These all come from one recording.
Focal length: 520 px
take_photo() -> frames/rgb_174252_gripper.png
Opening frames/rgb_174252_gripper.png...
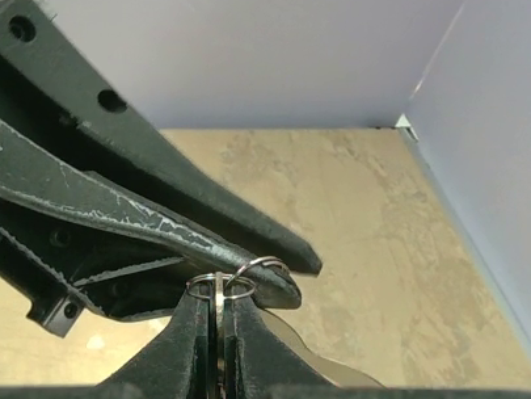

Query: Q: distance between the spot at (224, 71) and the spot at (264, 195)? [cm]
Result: About 20.0 centimetres.
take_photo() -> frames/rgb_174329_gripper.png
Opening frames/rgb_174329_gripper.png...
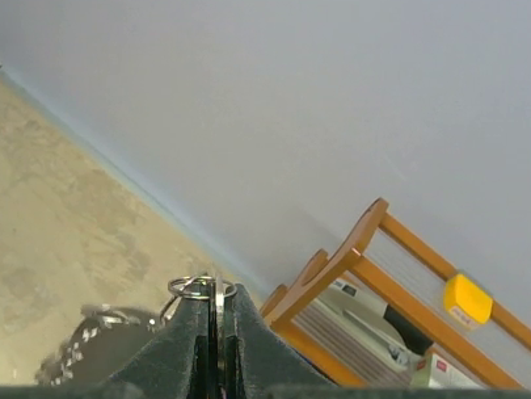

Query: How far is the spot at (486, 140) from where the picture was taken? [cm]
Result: About 58.7 centimetres.
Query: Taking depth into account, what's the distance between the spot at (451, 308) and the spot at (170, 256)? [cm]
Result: About 40.9 centimetres.
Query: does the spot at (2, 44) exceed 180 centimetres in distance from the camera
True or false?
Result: False.
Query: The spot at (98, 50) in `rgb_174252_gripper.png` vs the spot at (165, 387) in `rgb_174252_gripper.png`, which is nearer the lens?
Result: The spot at (165, 387) in `rgb_174252_gripper.png`.
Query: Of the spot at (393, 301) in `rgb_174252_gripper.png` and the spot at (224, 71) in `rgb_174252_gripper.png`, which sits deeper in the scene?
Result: The spot at (224, 71) in `rgb_174252_gripper.png`.
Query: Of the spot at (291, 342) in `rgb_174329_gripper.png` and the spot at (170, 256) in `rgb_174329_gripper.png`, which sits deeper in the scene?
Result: The spot at (170, 256) in `rgb_174329_gripper.png`.
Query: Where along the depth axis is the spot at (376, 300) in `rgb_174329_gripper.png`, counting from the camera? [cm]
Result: About 60.2 centimetres.
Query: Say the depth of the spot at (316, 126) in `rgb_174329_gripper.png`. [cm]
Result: About 66.2 centimetres.
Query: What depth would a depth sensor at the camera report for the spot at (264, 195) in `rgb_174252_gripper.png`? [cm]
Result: About 74.2 centimetres.
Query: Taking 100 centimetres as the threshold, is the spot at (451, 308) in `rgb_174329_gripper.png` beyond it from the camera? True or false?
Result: False.
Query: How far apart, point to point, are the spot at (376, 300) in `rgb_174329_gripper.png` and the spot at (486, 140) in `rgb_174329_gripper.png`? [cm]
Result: About 21.2 centimetres.
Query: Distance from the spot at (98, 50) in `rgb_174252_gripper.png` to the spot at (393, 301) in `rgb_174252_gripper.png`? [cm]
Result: About 51.8 centimetres.
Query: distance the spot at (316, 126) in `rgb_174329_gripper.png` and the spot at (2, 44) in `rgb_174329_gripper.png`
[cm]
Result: About 53.8 centimetres.
